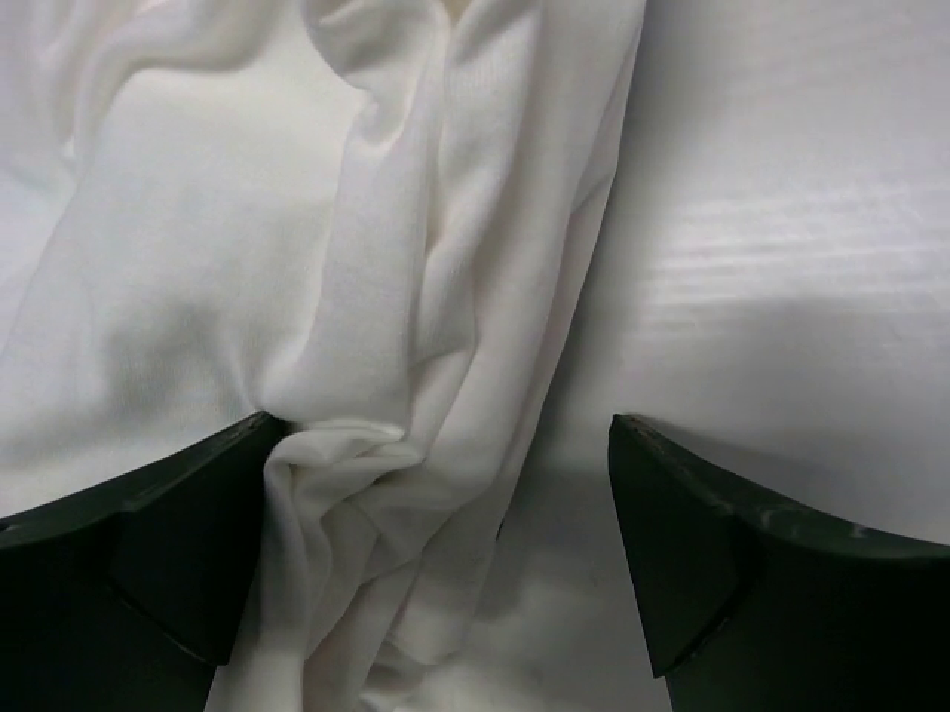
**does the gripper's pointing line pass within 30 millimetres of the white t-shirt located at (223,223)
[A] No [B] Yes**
[A] No

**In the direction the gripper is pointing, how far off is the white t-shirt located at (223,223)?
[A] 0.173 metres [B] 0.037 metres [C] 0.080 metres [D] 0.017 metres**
[B] 0.037 metres

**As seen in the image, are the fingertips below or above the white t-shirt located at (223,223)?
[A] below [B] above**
[A] below

